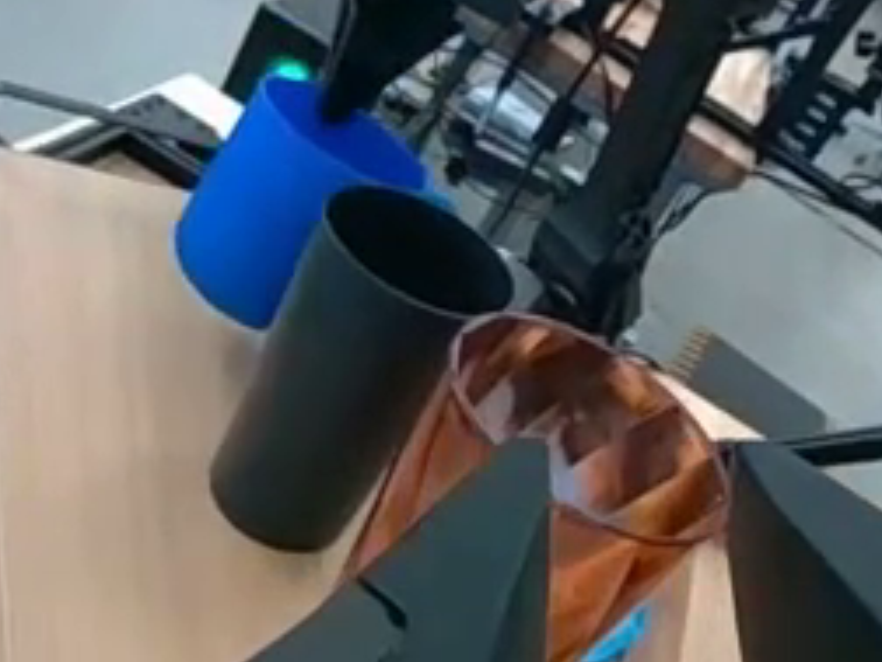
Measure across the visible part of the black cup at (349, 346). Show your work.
Physical span ≈ 14.3 cm
Endpoints: (228, 512), (449, 210)
Span in pixels = √((449 - 228)² + (512 - 210)²) = 374 px
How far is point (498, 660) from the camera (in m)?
0.069
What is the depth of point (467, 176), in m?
3.040
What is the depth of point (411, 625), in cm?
6.9
